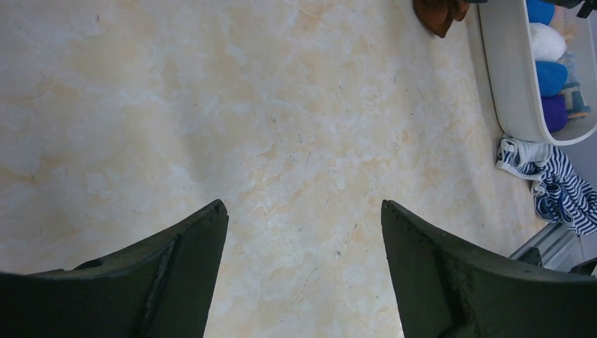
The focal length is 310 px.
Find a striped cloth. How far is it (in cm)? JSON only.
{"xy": [531, 160], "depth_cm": 57.5}
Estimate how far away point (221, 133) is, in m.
0.303
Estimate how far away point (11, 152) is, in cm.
22.3
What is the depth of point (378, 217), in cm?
40.4
